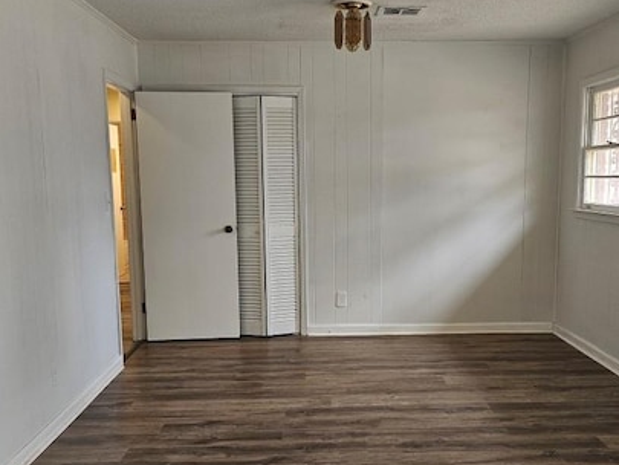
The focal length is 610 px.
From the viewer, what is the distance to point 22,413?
2.84m

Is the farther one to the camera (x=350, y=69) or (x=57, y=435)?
(x=350, y=69)

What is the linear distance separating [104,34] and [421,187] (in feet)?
8.34

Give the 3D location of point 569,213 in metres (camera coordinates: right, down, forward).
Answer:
(2.03, -0.15, 4.71)

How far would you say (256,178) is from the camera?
488 centimetres

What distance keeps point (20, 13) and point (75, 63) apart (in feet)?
2.11

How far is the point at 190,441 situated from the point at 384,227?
253 cm

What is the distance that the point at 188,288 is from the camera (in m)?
4.87

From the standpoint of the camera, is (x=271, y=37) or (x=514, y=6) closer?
(x=514, y=6)

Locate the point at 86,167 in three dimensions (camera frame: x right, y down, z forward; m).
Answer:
(-1.31, -0.38, 3.71)

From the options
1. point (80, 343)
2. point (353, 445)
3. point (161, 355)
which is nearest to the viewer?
point (353, 445)

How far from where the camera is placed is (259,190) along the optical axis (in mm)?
4883

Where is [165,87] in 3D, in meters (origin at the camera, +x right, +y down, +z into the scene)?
(-1.11, -1.12, 4.91)

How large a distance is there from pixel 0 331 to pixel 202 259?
223 cm

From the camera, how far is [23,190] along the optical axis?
292 cm

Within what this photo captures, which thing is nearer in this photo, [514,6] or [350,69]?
[514,6]

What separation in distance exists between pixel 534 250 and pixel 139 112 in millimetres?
3303

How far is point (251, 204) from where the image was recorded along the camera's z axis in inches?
193

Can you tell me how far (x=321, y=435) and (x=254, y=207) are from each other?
2.28m

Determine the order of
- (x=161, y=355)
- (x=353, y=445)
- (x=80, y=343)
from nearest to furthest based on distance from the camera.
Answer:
(x=353, y=445) → (x=80, y=343) → (x=161, y=355)

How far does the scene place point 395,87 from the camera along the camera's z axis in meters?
4.87

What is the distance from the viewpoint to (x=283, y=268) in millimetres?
4978

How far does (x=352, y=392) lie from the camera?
12.0ft
